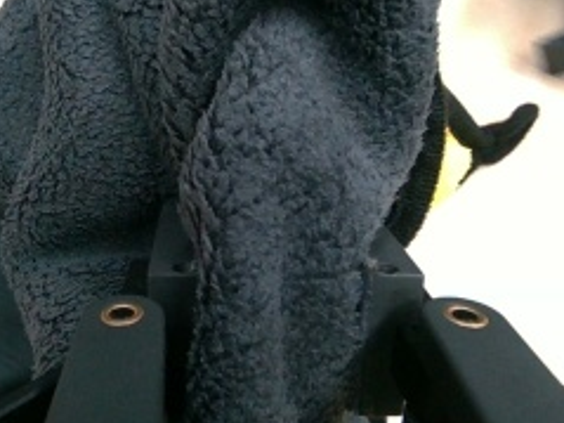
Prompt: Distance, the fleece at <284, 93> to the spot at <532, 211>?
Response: The distance is about 17.7 cm.

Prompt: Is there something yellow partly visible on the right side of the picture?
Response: Yes, behind the cloth.

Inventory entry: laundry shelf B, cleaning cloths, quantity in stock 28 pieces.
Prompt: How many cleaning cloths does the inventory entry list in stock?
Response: 28 pieces

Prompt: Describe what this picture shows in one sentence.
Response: A dark grey, fluffy cloth is bunched up between the two dark jaws of a gripper, with something black and yellow partly visible behind it against a bright white background.

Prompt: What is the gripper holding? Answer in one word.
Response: Cloth

